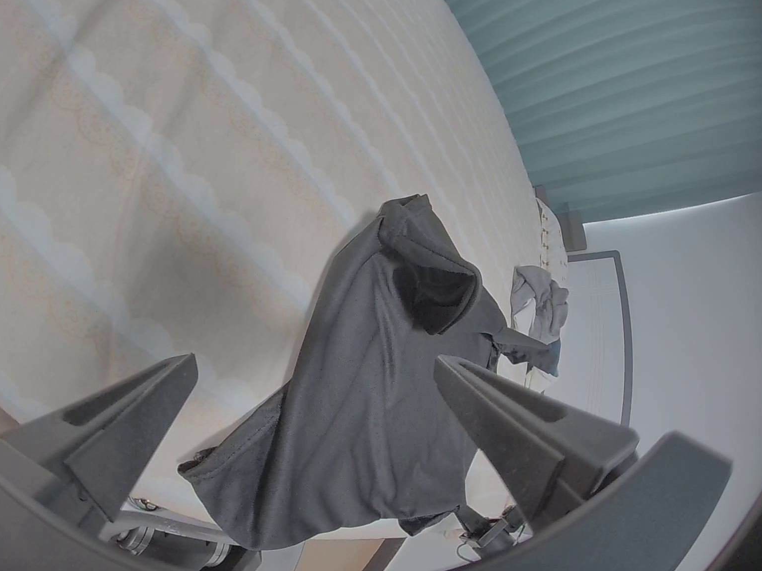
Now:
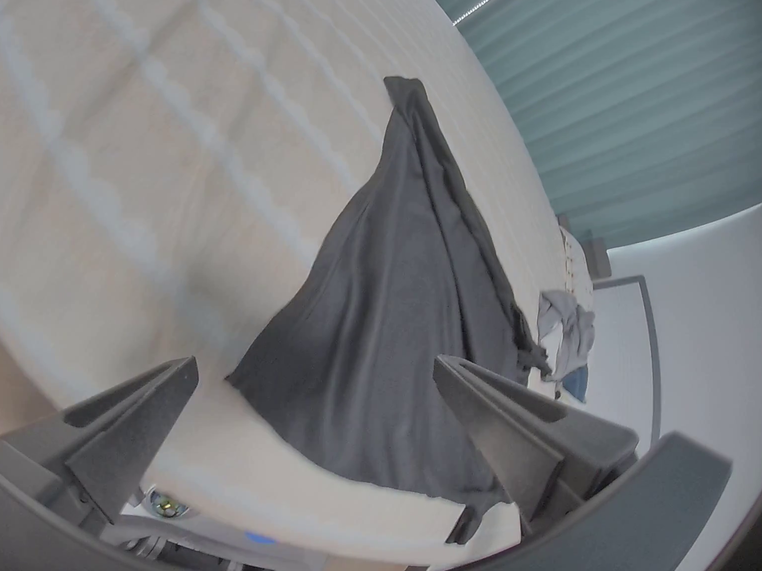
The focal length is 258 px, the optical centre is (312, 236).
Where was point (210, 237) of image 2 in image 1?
[149, 254]
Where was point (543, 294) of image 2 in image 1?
[518, 270]
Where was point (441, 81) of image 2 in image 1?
[418, 50]
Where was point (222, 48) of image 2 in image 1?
[160, 26]
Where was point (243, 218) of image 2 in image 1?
[185, 228]
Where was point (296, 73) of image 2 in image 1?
[249, 49]
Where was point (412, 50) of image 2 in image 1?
[389, 16]
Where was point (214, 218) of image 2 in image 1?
[152, 232]
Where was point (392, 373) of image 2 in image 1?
[357, 372]
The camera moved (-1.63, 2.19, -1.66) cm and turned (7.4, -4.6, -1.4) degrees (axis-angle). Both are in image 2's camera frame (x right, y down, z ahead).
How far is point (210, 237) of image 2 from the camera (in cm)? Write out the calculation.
Match in image 1: (149, 254)
Lens distortion: too large to triangulate
Depth by eye ~ 13.7 cm
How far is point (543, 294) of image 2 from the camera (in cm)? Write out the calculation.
Match in image 1: (518, 270)
Lens distortion: too large to triangulate
Depth by eye ~ 50.1 cm
